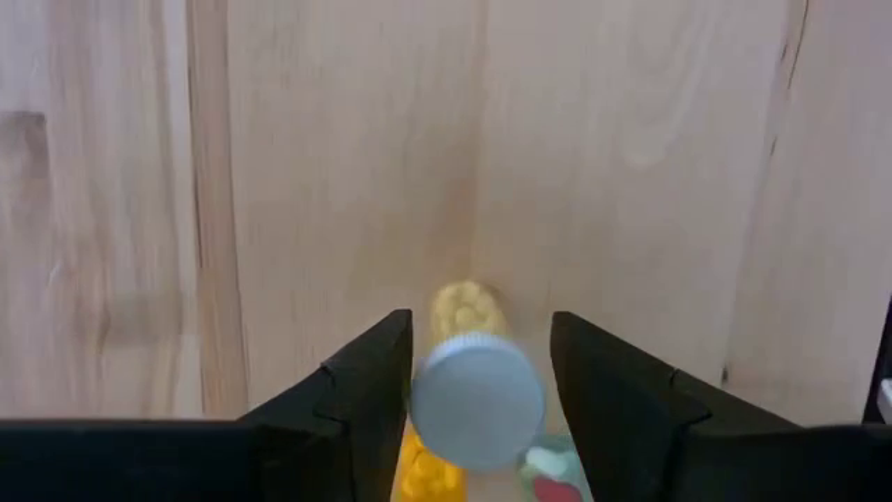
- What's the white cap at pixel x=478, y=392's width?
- ~2.6cm
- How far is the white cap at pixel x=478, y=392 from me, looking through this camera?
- ~8.8cm
